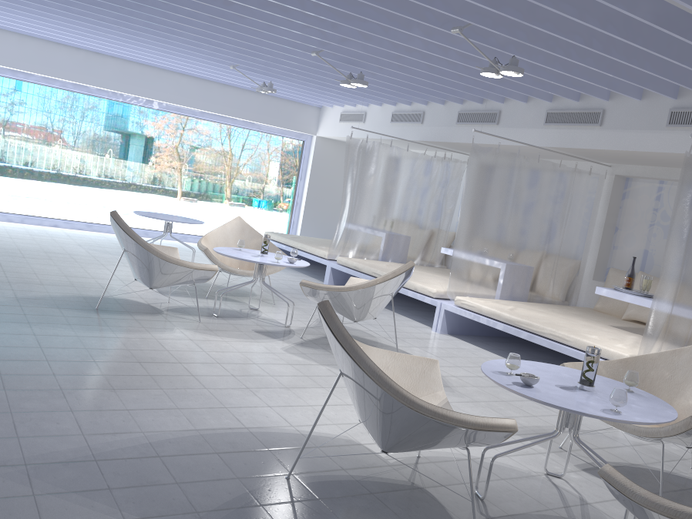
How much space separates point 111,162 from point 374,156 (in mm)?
5111

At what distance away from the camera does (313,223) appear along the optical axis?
11471 millimetres

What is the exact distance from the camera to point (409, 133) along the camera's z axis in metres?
9.05

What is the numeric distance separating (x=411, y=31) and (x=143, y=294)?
10.4 feet

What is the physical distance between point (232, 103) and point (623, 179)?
576cm

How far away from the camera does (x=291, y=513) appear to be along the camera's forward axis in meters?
2.52

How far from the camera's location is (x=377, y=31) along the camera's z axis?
5.43 m

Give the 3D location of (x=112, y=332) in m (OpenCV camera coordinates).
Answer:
(-1.56, 0.49, 4.59)

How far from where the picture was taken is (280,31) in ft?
20.1

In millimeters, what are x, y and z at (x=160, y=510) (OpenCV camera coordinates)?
(-644, 874, 2370)

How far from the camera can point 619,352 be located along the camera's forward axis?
16.3ft

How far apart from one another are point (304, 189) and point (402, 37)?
597 cm

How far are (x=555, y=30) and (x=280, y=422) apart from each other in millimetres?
3093

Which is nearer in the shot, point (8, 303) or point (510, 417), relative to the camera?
point (510, 417)

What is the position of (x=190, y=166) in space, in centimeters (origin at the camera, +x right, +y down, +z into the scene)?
(-273, -163, 1205)

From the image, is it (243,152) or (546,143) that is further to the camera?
(243,152)

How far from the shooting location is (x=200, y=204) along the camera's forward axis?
1226cm

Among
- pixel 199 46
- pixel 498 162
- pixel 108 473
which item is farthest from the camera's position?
pixel 199 46

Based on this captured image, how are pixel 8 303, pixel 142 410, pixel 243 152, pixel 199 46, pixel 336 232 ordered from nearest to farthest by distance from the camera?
pixel 142 410, pixel 8 303, pixel 199 46, pixel 336 232, pixel 243 152

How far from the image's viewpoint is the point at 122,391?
3485 millimetres

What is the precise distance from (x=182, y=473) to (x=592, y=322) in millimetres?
4681

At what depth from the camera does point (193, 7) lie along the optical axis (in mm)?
5694

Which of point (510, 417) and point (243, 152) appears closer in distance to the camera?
point (510, 417)
